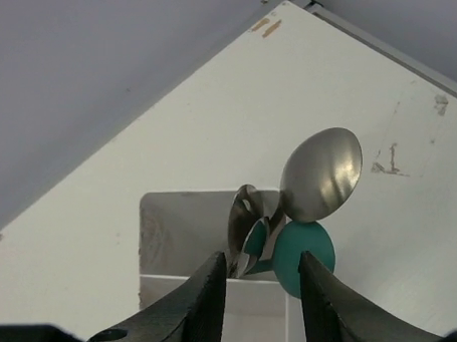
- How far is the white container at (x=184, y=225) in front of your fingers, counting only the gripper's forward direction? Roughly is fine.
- 8 centimeters
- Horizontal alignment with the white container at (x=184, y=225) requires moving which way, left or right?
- Left
